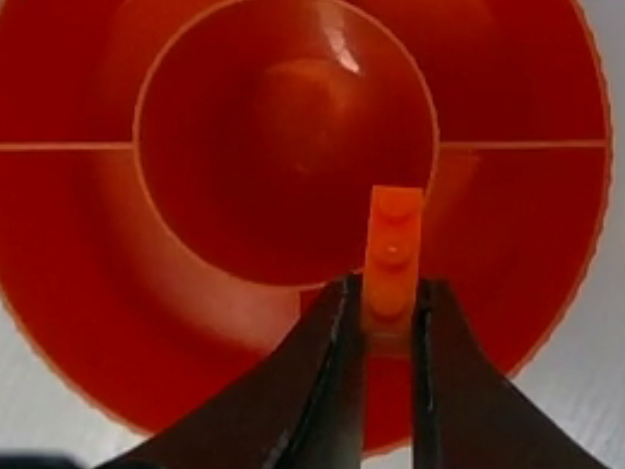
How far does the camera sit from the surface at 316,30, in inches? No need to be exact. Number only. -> 9
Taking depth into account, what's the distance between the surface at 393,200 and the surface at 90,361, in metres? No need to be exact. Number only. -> 0.12
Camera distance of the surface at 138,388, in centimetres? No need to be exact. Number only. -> 24
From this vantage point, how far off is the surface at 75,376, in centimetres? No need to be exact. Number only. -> 22
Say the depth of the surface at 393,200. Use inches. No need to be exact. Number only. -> 6
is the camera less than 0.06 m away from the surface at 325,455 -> no
